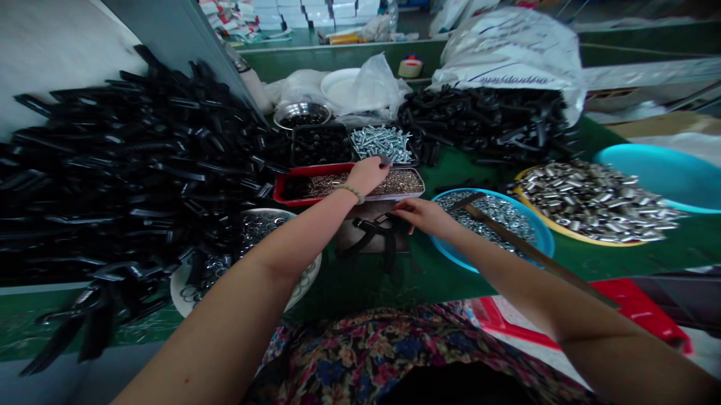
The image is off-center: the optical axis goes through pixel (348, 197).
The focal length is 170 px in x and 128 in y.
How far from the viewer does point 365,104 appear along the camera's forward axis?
53.9 centimetres

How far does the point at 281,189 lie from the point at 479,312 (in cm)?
132.7

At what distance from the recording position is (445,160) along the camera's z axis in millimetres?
511

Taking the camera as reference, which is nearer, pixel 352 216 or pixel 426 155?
pixel 352 216

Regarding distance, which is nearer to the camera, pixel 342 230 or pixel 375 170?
pixel 375 170

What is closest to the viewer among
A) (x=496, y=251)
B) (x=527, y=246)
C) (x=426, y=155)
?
(x=496, y=251)

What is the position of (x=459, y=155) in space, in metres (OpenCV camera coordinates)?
(0.332, -0.166, 0.517)

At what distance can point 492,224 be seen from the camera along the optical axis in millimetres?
359

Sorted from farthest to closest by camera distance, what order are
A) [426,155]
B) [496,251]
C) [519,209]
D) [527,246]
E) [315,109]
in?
[315,109]
[426,155]
[519,209]
[527,246]
[496,251]

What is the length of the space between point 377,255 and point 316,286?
139 millimetres

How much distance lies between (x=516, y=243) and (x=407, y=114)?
1.763 ft

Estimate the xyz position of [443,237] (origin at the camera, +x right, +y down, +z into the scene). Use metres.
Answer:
(0.160, 0.090, 0.289)

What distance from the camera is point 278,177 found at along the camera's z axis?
1.340 ft

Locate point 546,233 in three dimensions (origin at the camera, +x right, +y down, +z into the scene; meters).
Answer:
(0.418, 0.103, 0.363)

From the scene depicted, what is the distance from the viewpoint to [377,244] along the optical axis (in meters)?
0.365

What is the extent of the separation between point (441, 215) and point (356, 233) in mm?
172

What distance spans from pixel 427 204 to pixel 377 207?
12.9 cm

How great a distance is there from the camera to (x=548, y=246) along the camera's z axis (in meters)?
0.350

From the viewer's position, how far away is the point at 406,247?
360 millimetres

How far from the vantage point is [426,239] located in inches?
14.55

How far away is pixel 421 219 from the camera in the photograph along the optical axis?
11.93 inches

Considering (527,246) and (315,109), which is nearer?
(527,246)

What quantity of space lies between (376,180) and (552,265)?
1.196 ft
